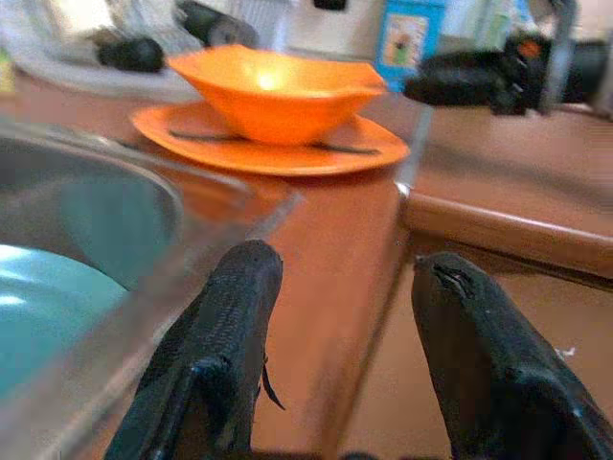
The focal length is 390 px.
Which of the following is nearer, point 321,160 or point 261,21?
point 321,160

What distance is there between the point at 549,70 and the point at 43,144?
1.290 ft

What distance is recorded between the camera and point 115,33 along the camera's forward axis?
1.691 feet

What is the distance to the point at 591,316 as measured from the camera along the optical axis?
33.1 cm

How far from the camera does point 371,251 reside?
230 mm

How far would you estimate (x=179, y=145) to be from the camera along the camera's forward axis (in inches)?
11.56

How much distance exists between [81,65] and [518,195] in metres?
0.513

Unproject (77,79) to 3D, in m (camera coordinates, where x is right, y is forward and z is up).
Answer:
(-0.267, 0.438, 0.176)

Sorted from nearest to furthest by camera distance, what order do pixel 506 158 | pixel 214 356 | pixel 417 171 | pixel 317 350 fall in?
pixel 214 356
pixel 317 350
pixel 417 171
pixel 506 158

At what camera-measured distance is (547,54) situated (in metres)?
0.279

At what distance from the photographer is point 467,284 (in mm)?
80

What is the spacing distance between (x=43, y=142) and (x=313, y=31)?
0.650m

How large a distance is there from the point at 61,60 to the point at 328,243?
18.33 inches

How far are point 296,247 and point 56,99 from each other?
367mm

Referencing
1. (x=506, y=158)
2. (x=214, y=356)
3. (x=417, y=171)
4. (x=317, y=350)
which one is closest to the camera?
(x=214, y=356)

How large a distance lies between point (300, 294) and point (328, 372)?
0.149 feet

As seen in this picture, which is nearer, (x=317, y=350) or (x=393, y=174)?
(x=317, y=350)

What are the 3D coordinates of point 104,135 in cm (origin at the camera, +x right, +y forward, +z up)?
(-18.1, 33.8, 8.5)

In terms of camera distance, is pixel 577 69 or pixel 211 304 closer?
pixel 211 304

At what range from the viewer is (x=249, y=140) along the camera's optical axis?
0.345 m

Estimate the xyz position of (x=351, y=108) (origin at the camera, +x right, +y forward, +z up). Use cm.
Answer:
(3.3, 30.6, 9.8)

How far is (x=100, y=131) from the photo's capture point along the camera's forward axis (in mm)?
347

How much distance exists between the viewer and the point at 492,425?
0.064 meters
